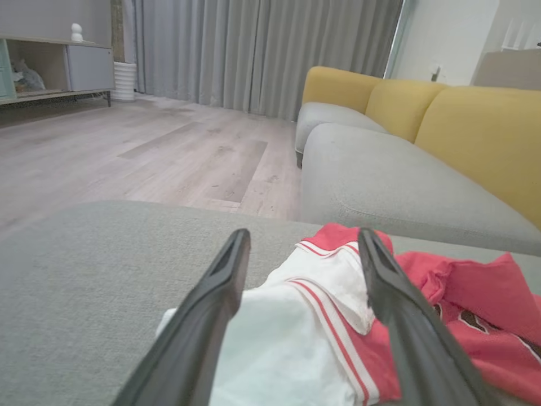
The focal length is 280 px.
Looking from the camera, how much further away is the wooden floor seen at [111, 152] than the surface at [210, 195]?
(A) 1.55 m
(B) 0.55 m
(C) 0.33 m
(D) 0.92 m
C
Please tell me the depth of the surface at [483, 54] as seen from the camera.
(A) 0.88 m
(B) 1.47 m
B
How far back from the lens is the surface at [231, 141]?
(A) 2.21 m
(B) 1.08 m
A
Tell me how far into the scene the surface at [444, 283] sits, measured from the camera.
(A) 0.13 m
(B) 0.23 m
B
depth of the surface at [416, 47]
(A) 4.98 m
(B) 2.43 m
B
